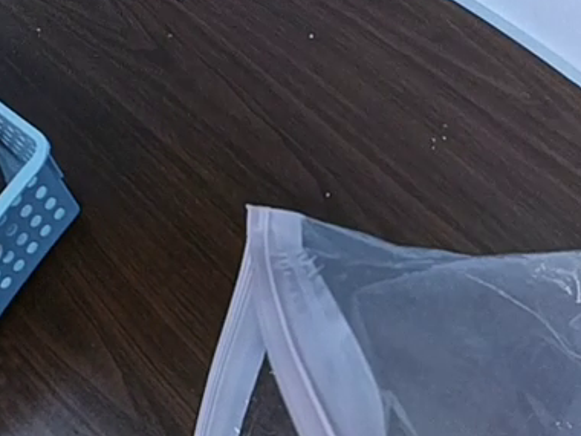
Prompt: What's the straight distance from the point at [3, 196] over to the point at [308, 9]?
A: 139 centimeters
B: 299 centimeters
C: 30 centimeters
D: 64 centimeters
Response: C

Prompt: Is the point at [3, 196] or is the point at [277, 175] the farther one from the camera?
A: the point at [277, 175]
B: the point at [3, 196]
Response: A

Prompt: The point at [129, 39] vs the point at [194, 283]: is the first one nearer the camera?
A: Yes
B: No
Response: B

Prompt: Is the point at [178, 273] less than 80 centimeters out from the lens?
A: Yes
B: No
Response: A

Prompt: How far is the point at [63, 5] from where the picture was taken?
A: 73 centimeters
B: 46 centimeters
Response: B

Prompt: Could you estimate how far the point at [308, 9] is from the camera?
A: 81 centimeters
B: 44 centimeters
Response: B

